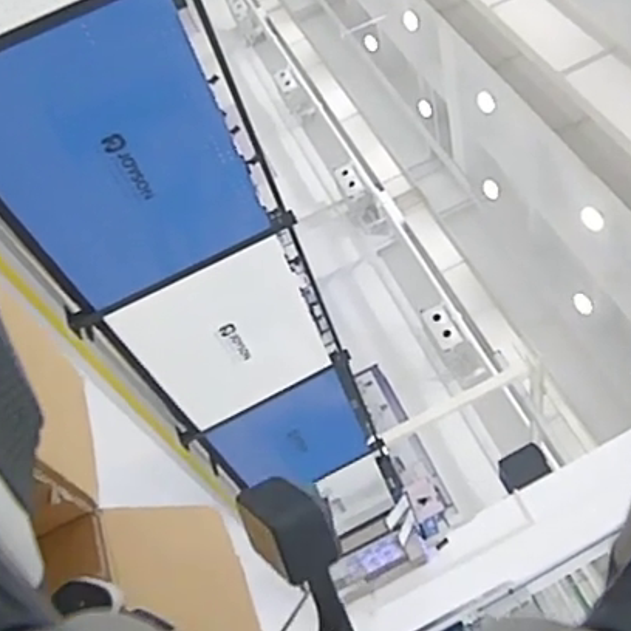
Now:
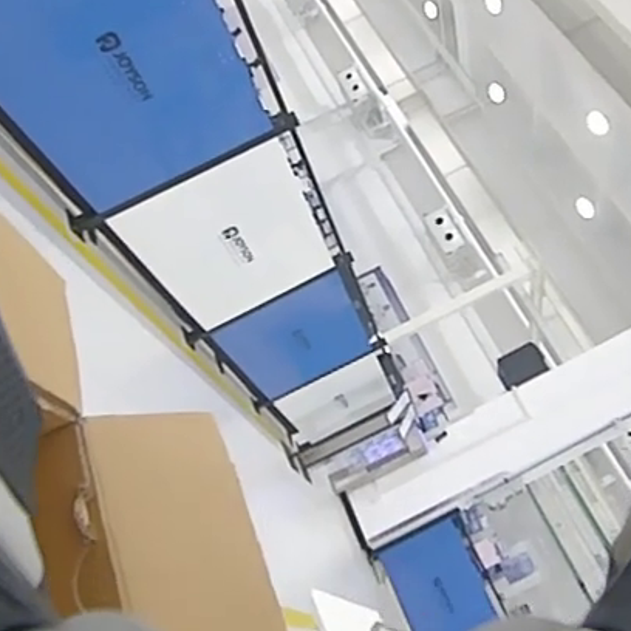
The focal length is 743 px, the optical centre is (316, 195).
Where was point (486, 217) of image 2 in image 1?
[483, 313]
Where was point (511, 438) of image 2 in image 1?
[514, 545]
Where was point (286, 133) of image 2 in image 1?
[284, 230]
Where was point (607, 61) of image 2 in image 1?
[598, 158]
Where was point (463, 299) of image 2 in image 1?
[462, 397]
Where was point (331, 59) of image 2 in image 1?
[328, 156]
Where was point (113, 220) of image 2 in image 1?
[111, 317]
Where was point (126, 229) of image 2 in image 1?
[123, 327]
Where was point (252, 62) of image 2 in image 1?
[250, 160]
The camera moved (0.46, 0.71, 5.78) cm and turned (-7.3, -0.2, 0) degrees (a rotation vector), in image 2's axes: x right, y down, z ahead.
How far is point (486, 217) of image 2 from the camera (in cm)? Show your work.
Same point in image 1: (483, 313)
Lens distortion: small
Corrected for the turn = (483, 313) rotated by (7.3, 0.2, 0) degrees = (484, 217)
Disparity in x = 484 - 486 = -2 px, too small to triangulate
Depth ~ 758.3 cm
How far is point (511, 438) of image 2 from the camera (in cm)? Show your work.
Same point in image 1: (514, 545)
Lens distortion: small
Corrected for the turn = (514, 545) rotated by (7.3, 0.2, 0) degrees = (507, 436)
Disparity in x = 507 - 511 = -4 px, too small to triangulate
Depth ~ 596.1 cm
